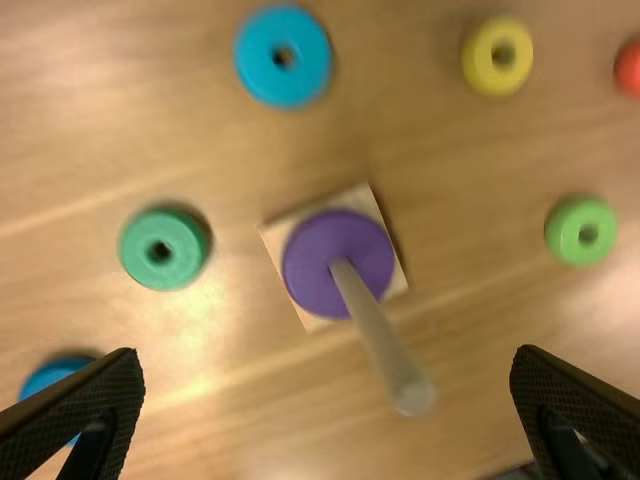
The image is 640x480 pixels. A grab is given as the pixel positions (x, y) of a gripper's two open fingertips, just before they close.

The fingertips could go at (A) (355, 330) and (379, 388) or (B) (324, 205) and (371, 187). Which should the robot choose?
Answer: A

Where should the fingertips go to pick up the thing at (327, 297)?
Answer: [[342, 364], [429, 326]]

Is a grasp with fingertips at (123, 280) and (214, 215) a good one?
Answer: Yes

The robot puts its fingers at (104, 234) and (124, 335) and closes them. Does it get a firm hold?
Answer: No

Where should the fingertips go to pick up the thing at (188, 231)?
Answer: [[127, 204], [205, 284]]

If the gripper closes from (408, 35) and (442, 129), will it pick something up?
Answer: No

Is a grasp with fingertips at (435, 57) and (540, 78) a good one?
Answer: Yes

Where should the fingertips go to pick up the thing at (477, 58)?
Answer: [[475, 13], [504, 108]]

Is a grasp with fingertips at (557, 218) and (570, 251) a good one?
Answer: No

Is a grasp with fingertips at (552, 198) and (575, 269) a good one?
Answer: Yes

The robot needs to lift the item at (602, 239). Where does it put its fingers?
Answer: [[558, 273], [589, 186]]

